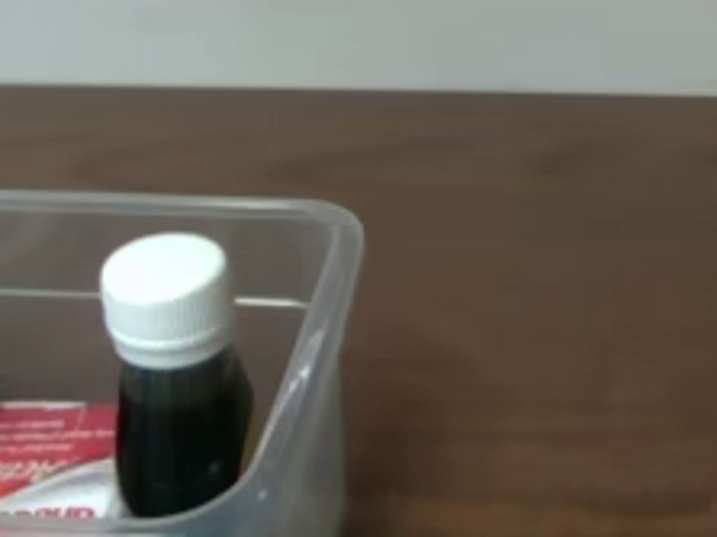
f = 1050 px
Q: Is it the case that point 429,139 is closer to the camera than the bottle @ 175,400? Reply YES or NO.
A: NO
